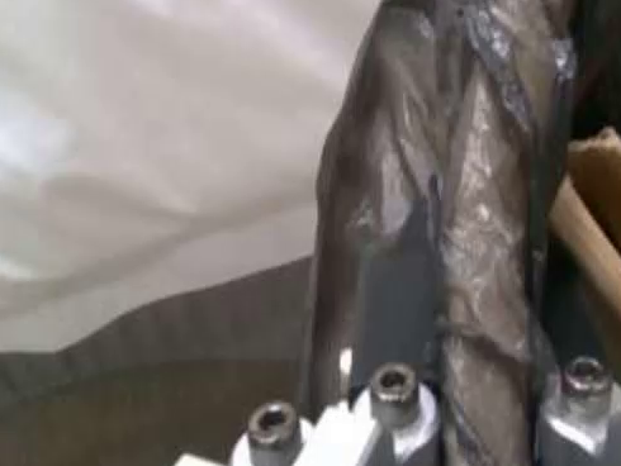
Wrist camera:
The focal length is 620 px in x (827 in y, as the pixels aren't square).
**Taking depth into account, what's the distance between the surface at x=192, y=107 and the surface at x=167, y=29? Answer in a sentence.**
The direct distance between the surface at x=192, y=107 and the surface at x=167, y=29 works out to 1.2 in.

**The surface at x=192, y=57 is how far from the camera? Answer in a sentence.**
The scene depth at the surface at x=192, y=57 is 11.0 in.

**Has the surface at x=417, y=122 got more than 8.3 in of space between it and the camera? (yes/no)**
No.

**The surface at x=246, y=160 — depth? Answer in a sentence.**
The surface at x=246, y=160 is at a depth of 12.1 in.

